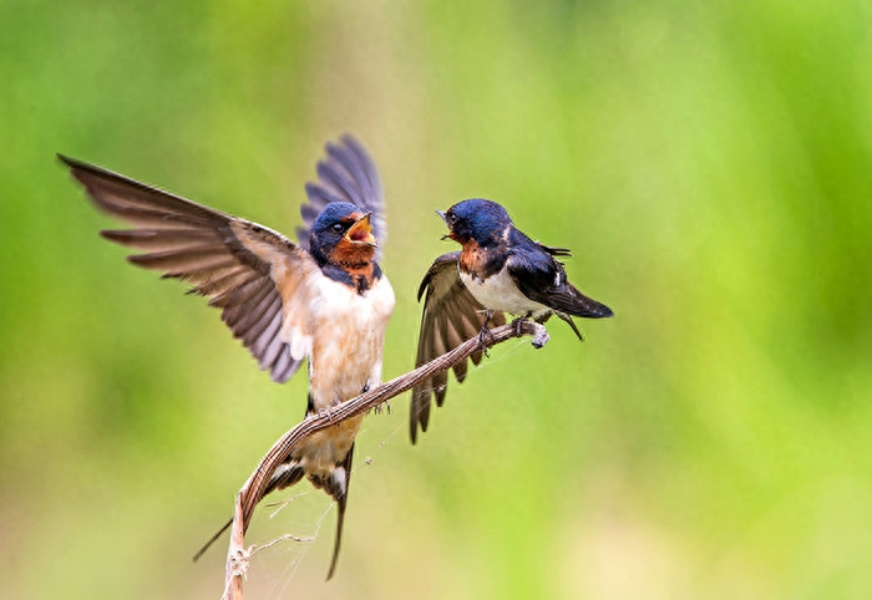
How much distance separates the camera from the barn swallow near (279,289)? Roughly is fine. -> Roughly 69cm from the viewpoint.
